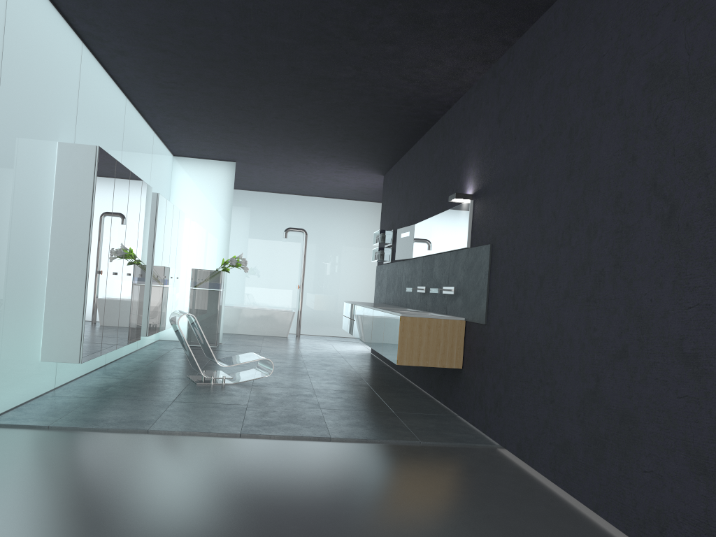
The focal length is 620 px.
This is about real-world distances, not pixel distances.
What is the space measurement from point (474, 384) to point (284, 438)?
2.13 m

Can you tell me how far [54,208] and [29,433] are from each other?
239 cm

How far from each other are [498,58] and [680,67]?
3202 mm

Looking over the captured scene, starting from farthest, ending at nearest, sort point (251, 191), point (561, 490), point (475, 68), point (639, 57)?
point (251, 191) > point (475, 68) > point (561, 490) > point (639, 57)

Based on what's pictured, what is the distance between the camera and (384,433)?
5.72 m

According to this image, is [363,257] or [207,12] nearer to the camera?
[207,12]

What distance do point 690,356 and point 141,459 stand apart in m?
3.59

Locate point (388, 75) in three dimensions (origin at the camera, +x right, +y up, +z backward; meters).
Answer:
(0.35, 2.37, -7.10)

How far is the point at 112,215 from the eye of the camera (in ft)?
23.0

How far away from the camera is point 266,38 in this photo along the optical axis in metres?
6.29

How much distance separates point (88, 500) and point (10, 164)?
3.10 metres

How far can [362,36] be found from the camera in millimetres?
6063

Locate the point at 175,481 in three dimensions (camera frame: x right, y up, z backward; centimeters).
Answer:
(-118, -129, -401)

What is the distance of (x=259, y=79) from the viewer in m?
7.58

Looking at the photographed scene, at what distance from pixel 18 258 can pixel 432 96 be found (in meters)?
4.99

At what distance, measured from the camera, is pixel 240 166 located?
13.4m

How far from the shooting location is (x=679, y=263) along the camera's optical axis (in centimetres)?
327

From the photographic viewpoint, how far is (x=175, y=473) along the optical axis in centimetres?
418

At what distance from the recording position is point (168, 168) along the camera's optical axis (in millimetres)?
12245

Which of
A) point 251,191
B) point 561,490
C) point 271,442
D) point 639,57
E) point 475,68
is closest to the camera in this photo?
point 639,57

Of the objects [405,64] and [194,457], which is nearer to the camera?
[194,457]

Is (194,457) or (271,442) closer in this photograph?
(194,457)

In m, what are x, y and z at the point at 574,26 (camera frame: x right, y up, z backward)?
(1.65, 1.94, -4.72)
